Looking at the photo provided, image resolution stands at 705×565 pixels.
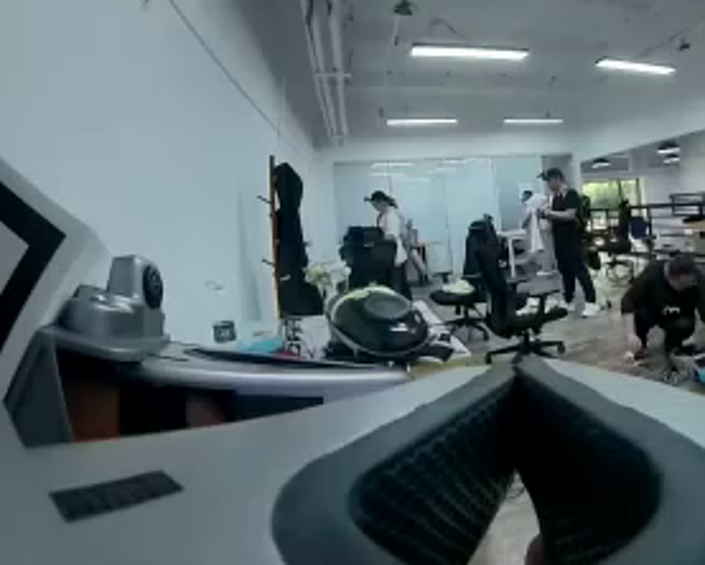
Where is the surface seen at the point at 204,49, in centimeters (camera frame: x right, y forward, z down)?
(-79.6, 174.4, -104.4)

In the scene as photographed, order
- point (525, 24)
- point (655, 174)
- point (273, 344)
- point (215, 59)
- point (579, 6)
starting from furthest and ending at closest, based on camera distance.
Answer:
1. point (655, 174)
2. point (525, 24)
3. point (579, 6)
4. point (215, 59)
5. point (273, 344)

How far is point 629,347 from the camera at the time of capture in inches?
89.58

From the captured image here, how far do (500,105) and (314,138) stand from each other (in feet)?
9.008

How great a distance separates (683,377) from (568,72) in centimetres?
438.2

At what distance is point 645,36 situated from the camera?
3376mm

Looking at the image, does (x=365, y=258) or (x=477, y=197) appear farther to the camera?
(x=477, y=197)

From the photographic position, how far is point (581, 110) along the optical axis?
423.7 centimetres

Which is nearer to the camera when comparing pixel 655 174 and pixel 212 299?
pixel 212 299

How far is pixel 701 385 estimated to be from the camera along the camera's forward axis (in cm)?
170.3

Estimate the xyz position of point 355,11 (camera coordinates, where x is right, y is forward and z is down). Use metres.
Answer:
(-0.193, 3.767, -2.950)

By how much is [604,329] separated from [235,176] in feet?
10.531

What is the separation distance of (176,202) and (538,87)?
15.942ft

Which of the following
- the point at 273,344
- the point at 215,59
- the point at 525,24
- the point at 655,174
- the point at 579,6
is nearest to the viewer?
the point at 273,344

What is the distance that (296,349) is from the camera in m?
1.645

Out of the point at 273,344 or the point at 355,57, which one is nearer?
the point at 273,344

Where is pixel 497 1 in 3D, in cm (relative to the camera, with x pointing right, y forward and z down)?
(135.6, 323.2, -302.7)

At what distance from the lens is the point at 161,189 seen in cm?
147.3

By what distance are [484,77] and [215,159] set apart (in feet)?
13.749

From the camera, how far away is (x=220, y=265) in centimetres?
210.2

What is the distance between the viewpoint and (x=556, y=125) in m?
4.416

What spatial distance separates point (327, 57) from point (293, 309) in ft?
7.858

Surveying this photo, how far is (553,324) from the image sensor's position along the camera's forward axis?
3.547 metres
